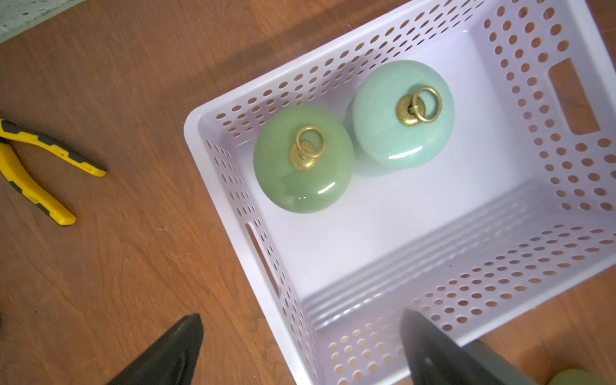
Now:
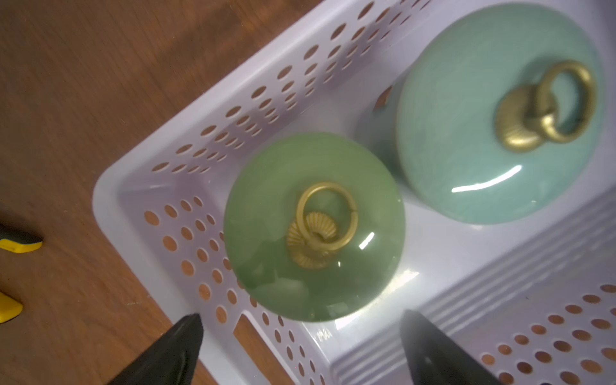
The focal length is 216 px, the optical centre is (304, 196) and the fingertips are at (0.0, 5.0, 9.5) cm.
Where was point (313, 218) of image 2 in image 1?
[304, 144]
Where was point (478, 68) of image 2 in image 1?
[390, 85]
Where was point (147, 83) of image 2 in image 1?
[206, 78]
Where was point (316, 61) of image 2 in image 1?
[316, 76]
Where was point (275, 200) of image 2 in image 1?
[285, 134]
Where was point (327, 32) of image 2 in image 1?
[323, 60]
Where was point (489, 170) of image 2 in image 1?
[395, 134]
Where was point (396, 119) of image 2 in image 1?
[352, 105]
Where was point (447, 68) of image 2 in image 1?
[376, 84]
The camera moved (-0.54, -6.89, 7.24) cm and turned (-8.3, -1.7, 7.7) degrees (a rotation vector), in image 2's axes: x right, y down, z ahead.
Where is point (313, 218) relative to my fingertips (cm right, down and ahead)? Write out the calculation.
Same point in image 1: (304, 144)
Lens distortion: small
With the camera's turn undone = (304, 144) rotated by (8.3, 1.7, -7.7) degrees = (301, 110)
Disparity in y = 110 - 218 = -108 px
Pixels from centre = 110 - 196 = -86 px
Depth = (focal length · move down - pixels from centre · move ahead) / disparity = (216 · (-6.89) - (-86) · 7.24) / (-108) = (-1488.24 - (-622.64)) / (-108) = -865.6 / (-108) = 8.0 cm
Right of the camera = (x - centre x) · depth / focal length = (313 - 304) · 8.0 / 216 = 0.3 cm
Down from the camera = (y - centre y) · depth / focal length = (218 - 196) · 8.0 / 216 = 0.8 cm
Offset = (right, down, depth) - fingertips = (0.3, 0.8, 8.0) - (0.0, 5.0, 9.5) = (0.3, -4.2, -1.5) cm
Would the fingertips close on that exact spot? no
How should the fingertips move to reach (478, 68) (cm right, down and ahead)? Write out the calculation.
Same point in image 1: (390, 85)
Lens distortion: small
With the camera's turn undone = (390, 85) rotated by (8.3, 1.7, -7.7) degrees = (387, 28)
Disparity in x = 387 - 478 = -91 px
Pixels from centre = 387 - 304 = 83 px
Depth = (focal length · move right - pixels from centre · move ahead) / disparity = (216 · (-0.54) - 83 · 7.24) / (-91) = (-116.64 - 600.92) / (-91) = -717.56 / (-91) = 7.9 cm
Right of the camera ≈ 6.4 cm
Down from the camera ≈ -4.4 cm
Offset = (right, down, depth) - fingertips = (6.4, -4.4, 7.9) - (0.0, 5.0, 9.5) = (6.4, -9.4, -1.6) cm
Would the fingertips close on that exact spot? no
